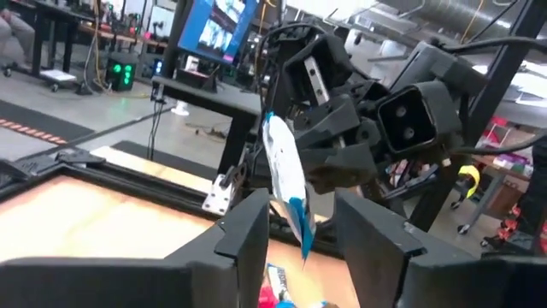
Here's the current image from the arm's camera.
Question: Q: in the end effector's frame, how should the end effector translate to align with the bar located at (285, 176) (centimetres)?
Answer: left by 0.6; up by 0.7

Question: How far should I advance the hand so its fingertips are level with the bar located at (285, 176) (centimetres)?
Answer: 1.1

